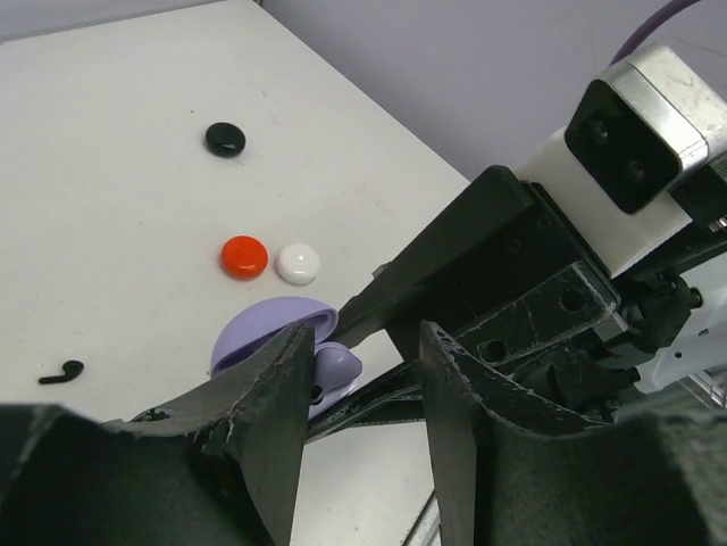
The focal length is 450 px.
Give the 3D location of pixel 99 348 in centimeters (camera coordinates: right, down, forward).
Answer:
(-23.1, 6.2, 38.6)

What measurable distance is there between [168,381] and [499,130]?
57.9 cm

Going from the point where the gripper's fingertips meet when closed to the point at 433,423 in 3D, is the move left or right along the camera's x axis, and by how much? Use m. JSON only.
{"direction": "right", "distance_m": 0.019}

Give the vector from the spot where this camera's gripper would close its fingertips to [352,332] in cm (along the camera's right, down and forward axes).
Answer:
(-0.5, 0.4, 2.9)

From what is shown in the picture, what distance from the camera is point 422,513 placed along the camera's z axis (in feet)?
1.371

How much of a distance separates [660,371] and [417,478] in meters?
0.239

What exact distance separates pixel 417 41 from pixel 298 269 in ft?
1.429

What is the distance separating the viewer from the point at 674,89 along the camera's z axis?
0.444 feet

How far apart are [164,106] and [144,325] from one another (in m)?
0.307

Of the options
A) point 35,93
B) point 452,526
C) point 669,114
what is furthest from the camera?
point 35,93

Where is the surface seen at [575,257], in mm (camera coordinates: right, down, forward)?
(80, -7, 167)

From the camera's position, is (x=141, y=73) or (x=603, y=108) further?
(x=141, y=73)

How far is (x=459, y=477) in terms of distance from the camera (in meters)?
0.085

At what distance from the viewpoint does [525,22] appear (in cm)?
59.0

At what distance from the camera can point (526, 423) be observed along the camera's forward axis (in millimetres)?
67

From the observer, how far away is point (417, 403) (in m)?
0.202

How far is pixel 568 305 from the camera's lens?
0.516 ft

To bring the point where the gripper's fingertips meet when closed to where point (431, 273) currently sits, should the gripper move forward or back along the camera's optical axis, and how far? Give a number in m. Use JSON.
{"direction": "forward", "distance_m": 0.027}

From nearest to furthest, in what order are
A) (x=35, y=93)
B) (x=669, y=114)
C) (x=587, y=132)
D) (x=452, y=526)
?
(x=452, y=526)
(x=669, y=114)
(x=587, y=132)
(x=35, y=93)

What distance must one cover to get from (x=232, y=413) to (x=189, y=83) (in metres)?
0.635

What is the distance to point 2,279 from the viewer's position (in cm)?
38.6

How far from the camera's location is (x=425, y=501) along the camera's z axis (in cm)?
42.4

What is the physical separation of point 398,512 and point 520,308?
32.0 cm

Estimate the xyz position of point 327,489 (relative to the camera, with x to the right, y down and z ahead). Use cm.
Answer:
(-3.2, 18.9, 39.5)

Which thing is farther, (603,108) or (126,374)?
(126,374)

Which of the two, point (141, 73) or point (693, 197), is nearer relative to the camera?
point (693, 197)

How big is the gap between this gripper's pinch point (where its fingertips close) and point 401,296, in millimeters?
32
